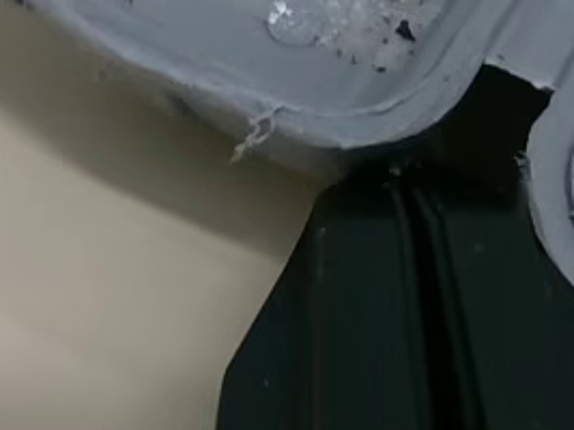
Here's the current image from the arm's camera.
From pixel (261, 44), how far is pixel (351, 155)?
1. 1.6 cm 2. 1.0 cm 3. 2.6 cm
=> 3.
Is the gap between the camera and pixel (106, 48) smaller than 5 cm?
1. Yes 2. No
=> 2.
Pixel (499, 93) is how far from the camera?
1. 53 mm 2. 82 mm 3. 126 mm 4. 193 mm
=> 2.
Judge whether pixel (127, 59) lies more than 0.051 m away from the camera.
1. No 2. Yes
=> 2.
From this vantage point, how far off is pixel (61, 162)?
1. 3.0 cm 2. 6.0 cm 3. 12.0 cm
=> 3.
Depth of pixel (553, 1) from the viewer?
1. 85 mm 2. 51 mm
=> 1.
